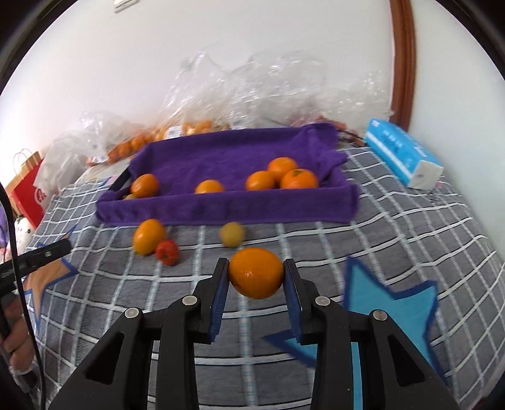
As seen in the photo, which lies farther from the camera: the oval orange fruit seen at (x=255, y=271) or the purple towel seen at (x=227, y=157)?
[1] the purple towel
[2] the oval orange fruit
1
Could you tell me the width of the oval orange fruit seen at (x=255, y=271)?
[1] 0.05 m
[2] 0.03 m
2
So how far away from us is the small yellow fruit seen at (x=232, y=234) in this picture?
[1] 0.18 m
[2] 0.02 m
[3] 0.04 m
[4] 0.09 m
1
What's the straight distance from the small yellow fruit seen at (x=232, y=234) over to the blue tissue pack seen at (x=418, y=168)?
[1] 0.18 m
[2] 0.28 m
2
